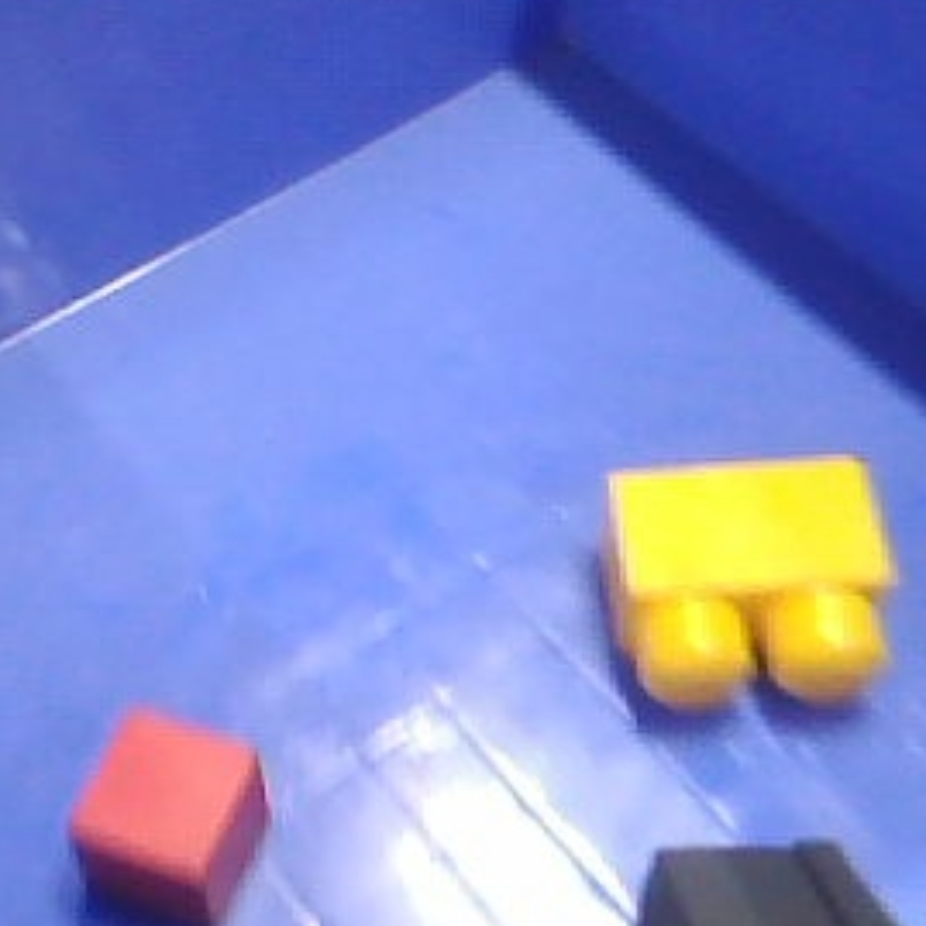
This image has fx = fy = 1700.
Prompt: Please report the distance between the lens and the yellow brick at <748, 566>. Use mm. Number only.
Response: 401

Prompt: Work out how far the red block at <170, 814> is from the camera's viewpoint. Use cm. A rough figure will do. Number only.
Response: 38

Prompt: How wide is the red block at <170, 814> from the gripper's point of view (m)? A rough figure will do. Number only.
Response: 0.04

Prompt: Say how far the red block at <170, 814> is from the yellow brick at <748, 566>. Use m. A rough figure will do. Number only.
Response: 0.15

